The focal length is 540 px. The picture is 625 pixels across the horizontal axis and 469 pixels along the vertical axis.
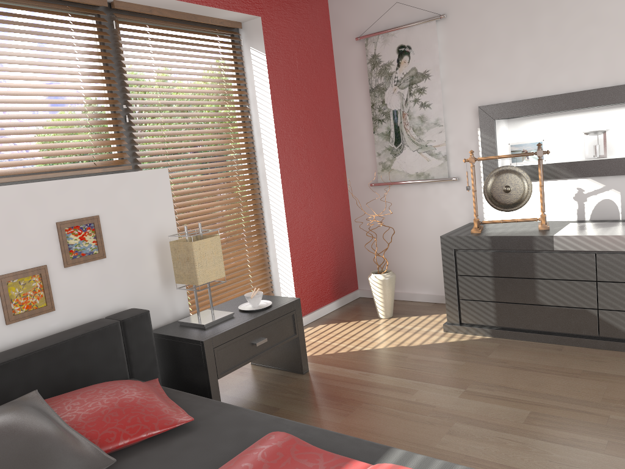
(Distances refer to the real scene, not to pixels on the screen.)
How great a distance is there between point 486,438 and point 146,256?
69.0 inches

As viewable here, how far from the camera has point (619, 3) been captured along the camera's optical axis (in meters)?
3.01

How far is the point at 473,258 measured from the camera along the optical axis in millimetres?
3201

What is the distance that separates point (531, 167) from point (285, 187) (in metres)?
1.60

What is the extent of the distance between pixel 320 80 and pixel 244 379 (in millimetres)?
2240

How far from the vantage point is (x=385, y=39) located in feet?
12.7

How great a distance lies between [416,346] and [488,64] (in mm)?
1855

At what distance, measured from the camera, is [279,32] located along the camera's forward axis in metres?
3.66

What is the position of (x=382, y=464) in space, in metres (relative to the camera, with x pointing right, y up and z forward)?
(0.19, -0.61, 1.43)

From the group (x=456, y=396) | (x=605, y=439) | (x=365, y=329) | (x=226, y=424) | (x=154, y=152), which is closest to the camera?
(x=226, y=424)

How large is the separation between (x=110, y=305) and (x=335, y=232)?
2015 millimetres

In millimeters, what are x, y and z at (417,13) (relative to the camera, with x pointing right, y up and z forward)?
(717, 1511, 3706)

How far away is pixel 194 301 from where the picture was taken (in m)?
3.29

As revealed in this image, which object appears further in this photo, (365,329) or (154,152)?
(365,329)

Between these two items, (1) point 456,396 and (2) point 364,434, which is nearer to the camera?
(2) point 364,434

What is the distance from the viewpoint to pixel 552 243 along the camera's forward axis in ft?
9.57

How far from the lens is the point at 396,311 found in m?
3.91

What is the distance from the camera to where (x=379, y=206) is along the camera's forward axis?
4.16 metres

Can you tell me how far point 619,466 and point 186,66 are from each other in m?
2.92

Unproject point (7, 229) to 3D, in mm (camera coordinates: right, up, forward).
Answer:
(-1224, 18, 2168)

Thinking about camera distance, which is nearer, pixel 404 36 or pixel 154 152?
pixel 154 152

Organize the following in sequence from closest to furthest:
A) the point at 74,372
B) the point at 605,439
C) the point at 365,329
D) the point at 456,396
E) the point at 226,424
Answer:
the point at 226,424 → the point at 605,439 → the point at 74,372 → the point at 456,396 → the point at 365,329

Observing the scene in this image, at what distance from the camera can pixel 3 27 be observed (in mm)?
2437
